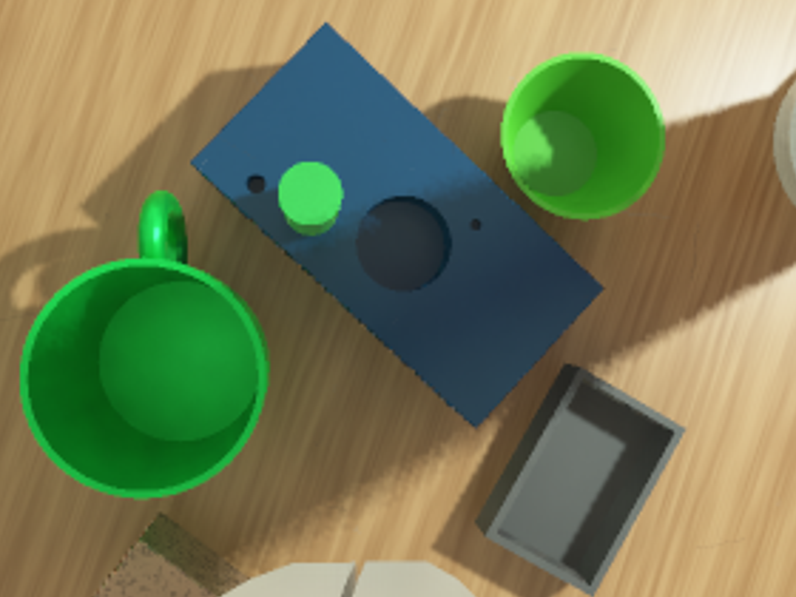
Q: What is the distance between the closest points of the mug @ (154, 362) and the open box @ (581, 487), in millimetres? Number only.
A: 109
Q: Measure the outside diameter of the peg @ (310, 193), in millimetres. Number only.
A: 21
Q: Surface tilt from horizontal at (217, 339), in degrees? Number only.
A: 0
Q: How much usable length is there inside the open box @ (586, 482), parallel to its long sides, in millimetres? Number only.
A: 75
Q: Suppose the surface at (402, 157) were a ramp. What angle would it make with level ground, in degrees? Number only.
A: 0
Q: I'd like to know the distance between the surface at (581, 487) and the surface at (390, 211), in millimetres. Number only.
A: 153
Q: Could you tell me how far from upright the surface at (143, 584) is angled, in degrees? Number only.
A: 90
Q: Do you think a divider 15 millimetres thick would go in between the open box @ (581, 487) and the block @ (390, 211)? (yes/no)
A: Yes.
